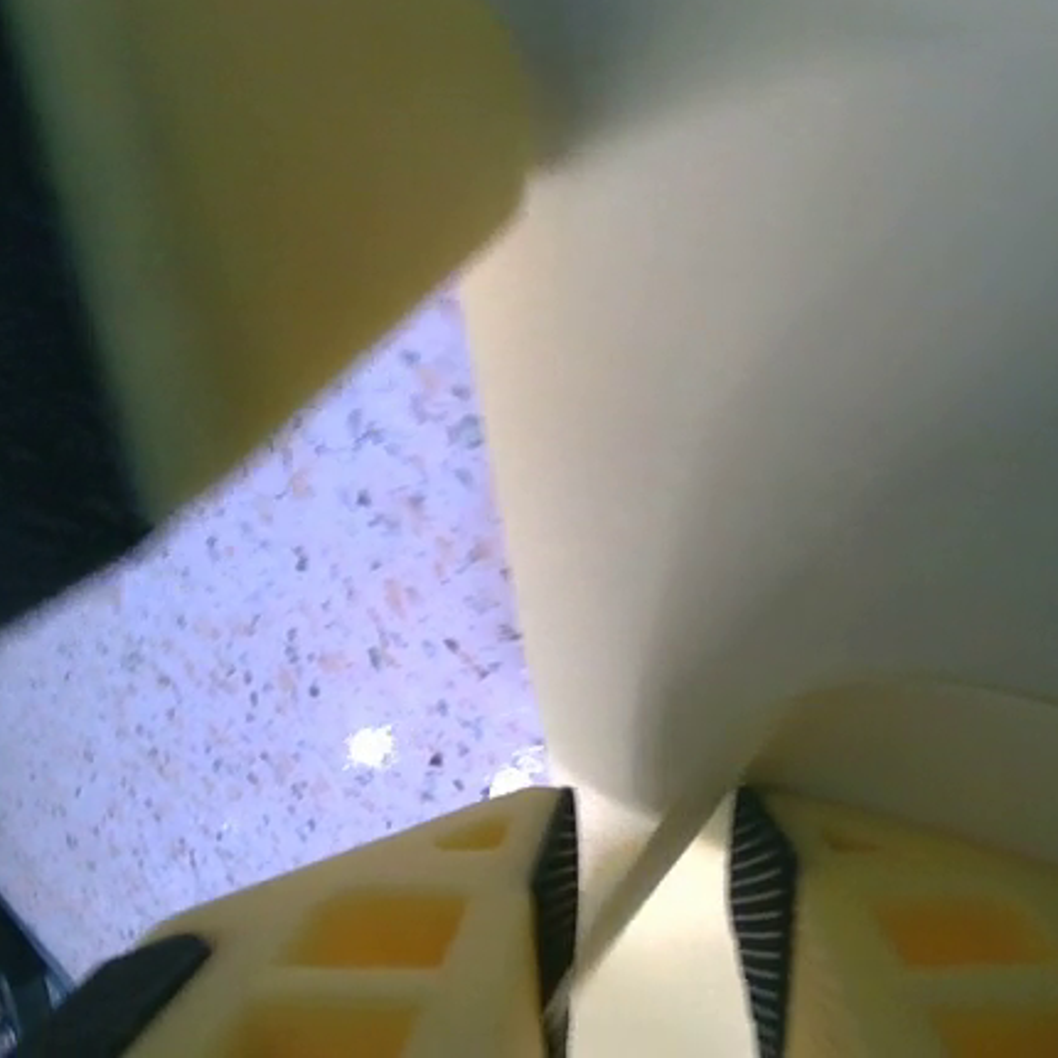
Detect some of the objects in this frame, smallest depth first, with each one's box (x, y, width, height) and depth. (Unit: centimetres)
- black object: [15, 935, 197, 123], 5.6 cm
- yellow plastic part: [128, 787, 433, 271], 6.7 cm
- black object: [529, 787, 49, 271], 7.6 cm
- black object: [728, 787, 72, 271], 7.8 cm

